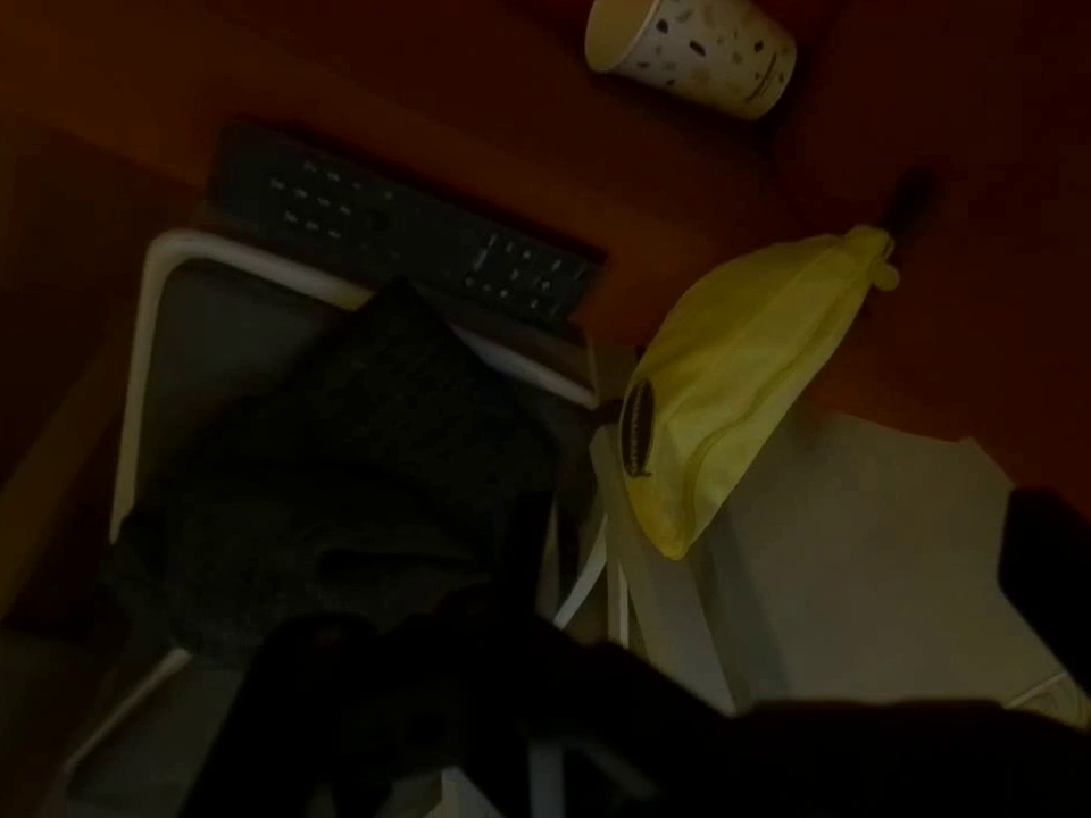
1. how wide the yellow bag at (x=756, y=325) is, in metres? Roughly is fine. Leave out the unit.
0.08
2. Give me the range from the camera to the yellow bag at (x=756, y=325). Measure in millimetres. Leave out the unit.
402
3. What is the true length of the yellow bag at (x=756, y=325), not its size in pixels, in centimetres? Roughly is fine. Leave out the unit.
17
